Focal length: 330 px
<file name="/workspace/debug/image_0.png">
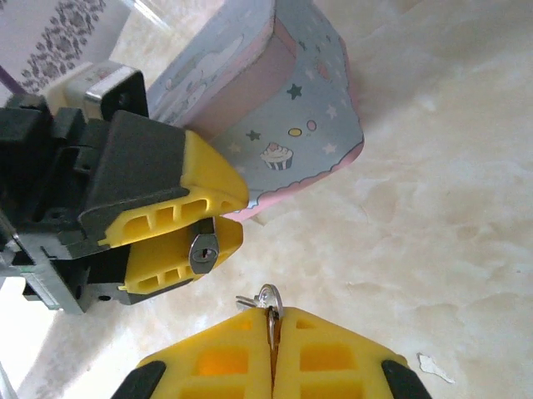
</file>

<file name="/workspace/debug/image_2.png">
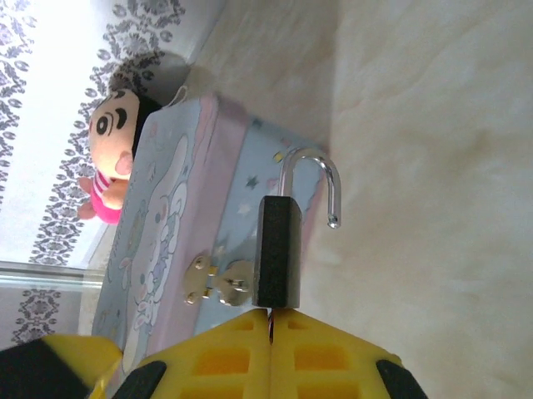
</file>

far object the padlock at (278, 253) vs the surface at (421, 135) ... The surface at (421, 135).
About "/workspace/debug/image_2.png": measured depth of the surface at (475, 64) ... 13 centimetres.
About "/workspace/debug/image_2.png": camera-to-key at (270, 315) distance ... 8 centimetres.
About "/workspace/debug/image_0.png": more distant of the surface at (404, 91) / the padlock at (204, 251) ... The surface at (404, 91).
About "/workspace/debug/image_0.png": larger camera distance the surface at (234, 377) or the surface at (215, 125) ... The surface at (215, 125).
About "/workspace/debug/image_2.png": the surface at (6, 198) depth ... 54 centimetres.
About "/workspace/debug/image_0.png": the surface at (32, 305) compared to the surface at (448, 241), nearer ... The surface at (448, 241).
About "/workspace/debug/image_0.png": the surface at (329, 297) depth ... 19 centimetres.
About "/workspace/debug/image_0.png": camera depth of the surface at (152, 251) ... 16 centimetres.
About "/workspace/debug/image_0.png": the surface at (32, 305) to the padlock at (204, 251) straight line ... 45 centimetres.
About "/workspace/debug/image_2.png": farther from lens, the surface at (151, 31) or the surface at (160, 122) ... The surface at (151, 31).
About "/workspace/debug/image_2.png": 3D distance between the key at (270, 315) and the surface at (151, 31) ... 41 centimetres.
